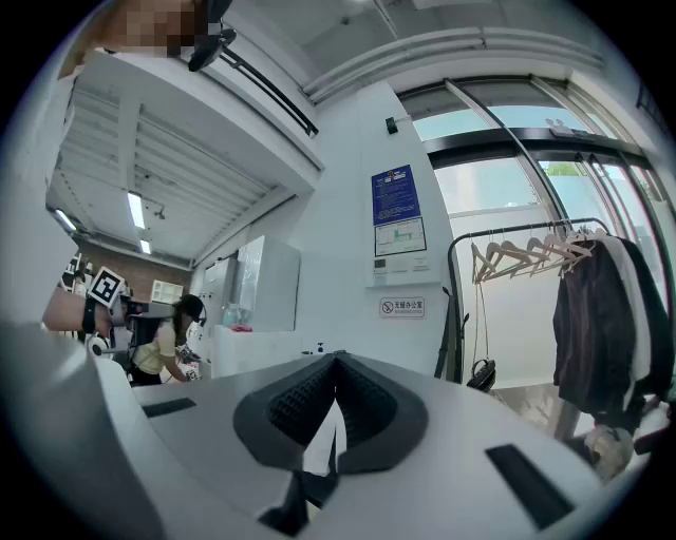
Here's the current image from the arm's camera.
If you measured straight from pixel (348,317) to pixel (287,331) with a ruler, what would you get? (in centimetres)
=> 46.4 centimetres
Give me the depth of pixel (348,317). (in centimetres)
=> 99.4 centimetres
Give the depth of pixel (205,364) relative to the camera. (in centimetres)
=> 102.3 centimetres
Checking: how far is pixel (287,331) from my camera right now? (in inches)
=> 43.1 inches
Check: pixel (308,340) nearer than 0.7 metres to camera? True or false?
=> False
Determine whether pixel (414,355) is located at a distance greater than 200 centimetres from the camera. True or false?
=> False
